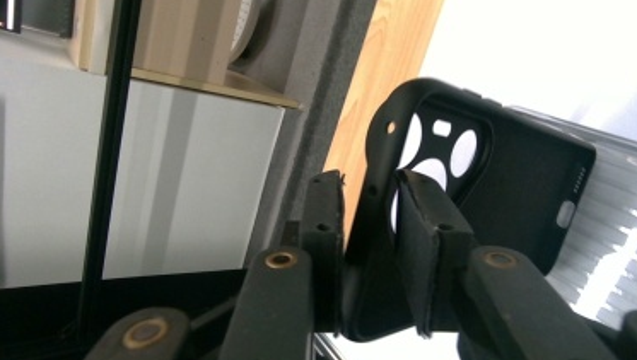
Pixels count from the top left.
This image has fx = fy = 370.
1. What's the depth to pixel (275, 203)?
Roughly 1562 millimeters.
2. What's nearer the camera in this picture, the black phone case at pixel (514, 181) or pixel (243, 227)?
Should be the black phone case at pixel (514, 181).
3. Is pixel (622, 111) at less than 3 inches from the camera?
No.
